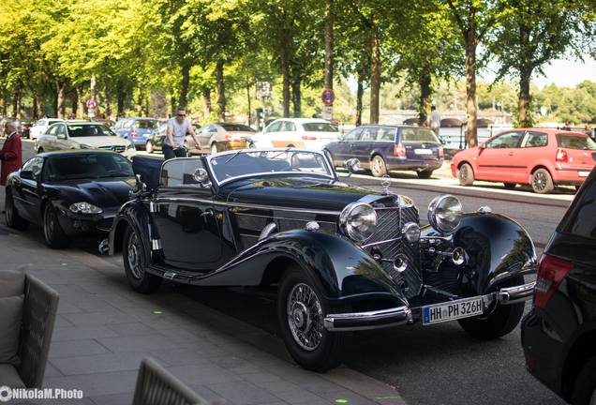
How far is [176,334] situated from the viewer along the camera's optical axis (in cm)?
701

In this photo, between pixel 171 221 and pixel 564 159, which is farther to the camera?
pixel 564 159

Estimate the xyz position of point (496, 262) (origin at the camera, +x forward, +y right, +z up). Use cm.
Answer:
(668, 161, -49)

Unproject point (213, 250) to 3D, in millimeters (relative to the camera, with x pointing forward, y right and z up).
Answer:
(7754, -798, -454)

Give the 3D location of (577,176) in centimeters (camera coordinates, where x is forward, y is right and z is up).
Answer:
(2061, 700, 64)

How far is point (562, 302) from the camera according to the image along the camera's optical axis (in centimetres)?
416

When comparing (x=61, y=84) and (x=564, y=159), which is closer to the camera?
(x=564, y=159)

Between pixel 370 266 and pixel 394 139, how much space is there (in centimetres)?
2060

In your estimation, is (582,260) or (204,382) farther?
(204,382)

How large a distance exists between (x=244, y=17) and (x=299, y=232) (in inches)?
1540

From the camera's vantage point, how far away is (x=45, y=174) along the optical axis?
1264 centimetres

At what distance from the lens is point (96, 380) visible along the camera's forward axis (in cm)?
546

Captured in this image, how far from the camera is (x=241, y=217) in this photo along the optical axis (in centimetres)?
742

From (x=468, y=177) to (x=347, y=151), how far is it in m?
5.38

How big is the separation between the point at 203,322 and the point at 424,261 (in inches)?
83.3

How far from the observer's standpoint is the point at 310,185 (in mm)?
7500

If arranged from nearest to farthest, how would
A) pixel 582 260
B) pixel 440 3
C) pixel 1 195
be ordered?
1. pixel 582 260
2. pixel 1 195
3. pixel 440 3

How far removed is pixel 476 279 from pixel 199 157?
3266mm

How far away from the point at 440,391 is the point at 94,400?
2.31 meters

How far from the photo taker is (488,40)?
34.3 metres

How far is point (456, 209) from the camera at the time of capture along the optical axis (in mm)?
7090

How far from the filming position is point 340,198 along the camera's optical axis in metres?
6.74

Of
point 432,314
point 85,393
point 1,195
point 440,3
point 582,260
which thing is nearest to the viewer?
point 582,260
